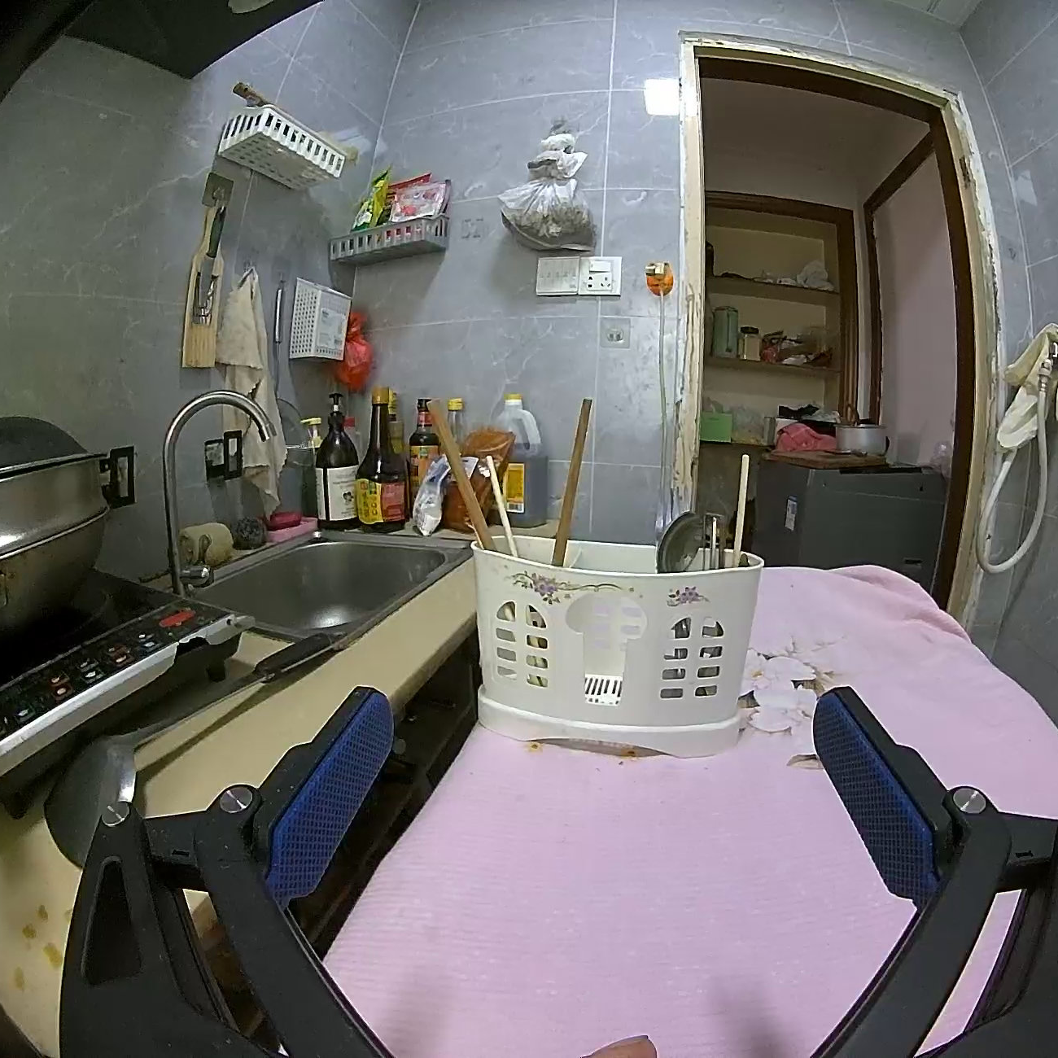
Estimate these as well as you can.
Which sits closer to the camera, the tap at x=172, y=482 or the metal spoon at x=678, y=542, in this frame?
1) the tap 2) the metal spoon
2)

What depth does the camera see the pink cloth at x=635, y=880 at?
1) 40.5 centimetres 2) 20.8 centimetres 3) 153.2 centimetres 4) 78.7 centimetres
2)

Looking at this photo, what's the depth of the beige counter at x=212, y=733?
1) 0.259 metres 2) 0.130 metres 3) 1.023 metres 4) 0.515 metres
1)

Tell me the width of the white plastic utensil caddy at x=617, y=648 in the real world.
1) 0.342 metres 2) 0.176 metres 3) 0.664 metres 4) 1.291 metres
2)

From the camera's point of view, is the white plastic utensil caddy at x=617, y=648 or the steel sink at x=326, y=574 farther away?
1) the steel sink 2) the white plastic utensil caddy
1)

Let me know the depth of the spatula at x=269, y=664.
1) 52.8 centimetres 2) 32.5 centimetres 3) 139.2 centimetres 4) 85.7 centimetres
2)

